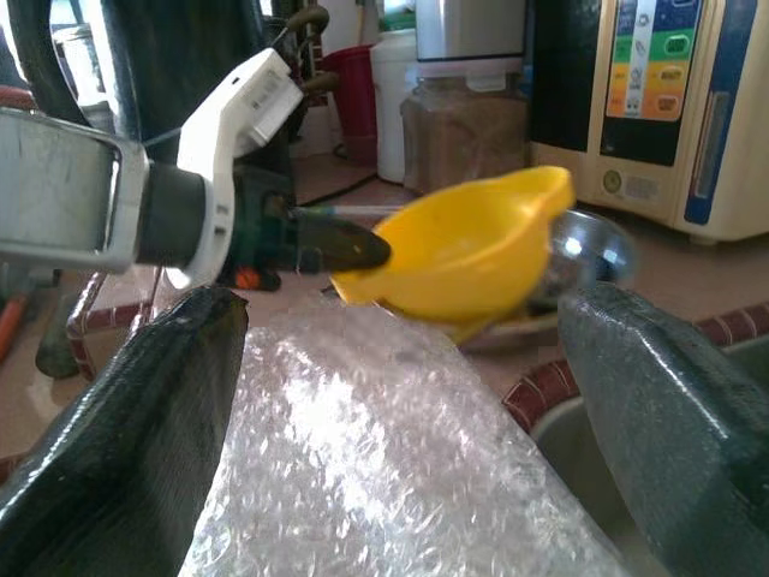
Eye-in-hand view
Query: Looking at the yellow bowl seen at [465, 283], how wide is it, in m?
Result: Something like 0.114 m.
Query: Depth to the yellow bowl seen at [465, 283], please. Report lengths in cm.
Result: Its depth is about 23.7 cm.
